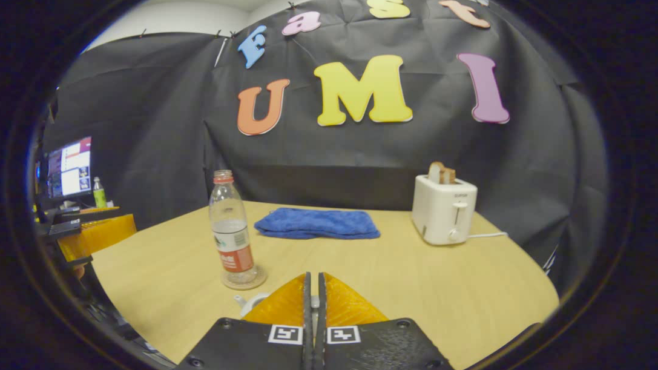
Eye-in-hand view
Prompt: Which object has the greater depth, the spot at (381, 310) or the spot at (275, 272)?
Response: spot at (275, 272)

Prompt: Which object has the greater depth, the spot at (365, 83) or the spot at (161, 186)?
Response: spot at (161, 186)

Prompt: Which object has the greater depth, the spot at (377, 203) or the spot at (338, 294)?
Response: spot at (377, 203)

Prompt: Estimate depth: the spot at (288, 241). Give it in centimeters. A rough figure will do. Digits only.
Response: 49

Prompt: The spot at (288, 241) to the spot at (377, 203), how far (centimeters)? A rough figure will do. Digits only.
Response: 37

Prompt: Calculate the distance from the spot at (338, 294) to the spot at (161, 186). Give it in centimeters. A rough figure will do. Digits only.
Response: 115

